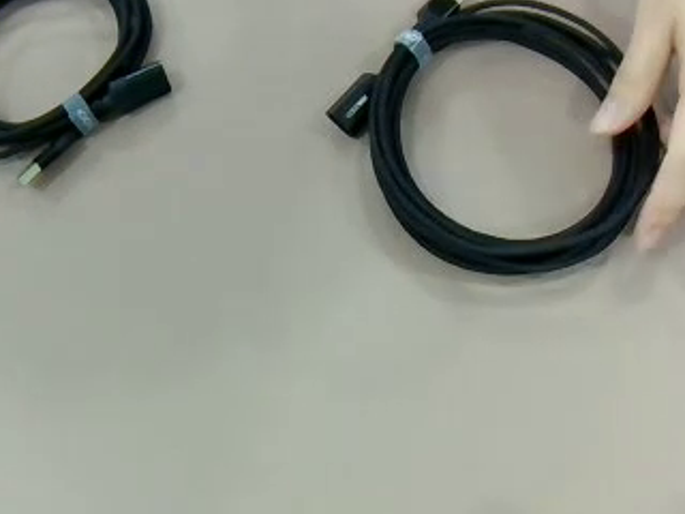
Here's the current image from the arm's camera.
Measure how far pixel (388, 213) and pixel (270, 217) are from each other. I need it in centimetres. 5.8
what is distance of pixel (148, 112) to the camera
I need it in centimetres. 40.4
Does the gap between the lens and pixel (146, 378) exceed 20 cm? Yes.
Guess how far pixel (270, 217) is from the lens. I need it in centimetres. 38.3
Pixel (105, 155) — depth? I need it in centimetres. 39.7
What's the distance from my viewpoint to pixel (388, 213)? I need it in centimetres. 38.2
Depth estimate for pixel (39, 296), please. I need it in centimetres. 37.4
